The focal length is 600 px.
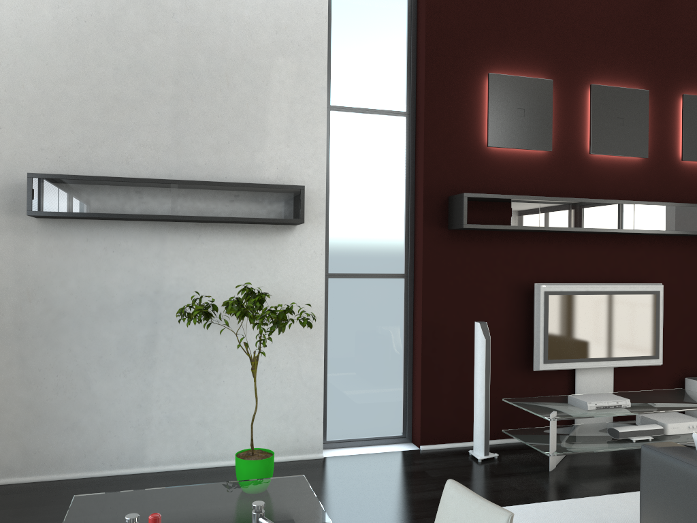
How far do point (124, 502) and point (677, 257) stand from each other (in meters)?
5.83

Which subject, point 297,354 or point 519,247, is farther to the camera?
point 519,247

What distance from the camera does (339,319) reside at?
5.44 meters

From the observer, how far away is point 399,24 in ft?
18.3

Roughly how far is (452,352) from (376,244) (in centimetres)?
121

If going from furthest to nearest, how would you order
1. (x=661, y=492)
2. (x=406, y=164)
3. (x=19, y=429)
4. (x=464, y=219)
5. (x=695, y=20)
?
(x=695, y=20)
(x=406, y=164)
(x=464, y=219)
(x=19, y=429)
(x=661, y=492)

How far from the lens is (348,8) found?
5.44 m

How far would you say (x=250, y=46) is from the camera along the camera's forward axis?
4.98m

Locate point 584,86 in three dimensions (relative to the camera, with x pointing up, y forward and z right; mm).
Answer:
(1702, 5885, 2299)

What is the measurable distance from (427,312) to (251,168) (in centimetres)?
199

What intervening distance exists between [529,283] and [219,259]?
2.90 meters

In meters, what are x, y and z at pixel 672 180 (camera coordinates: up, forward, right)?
(0.83, 6.19, 3.32)

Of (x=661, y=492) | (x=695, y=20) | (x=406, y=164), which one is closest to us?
(x=661, y=492)

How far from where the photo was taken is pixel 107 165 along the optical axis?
4686mm

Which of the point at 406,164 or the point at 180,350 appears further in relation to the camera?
the point at 406,164

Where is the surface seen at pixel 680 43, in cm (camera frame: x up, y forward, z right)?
(224, 620, 341)

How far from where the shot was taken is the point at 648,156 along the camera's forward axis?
603 centimetres

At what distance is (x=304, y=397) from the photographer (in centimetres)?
513

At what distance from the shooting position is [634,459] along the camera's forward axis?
17.1ft

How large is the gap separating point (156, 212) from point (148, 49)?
134cm

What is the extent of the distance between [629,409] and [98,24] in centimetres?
538

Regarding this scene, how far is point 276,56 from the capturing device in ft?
16.6

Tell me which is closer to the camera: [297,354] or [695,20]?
[297,354]
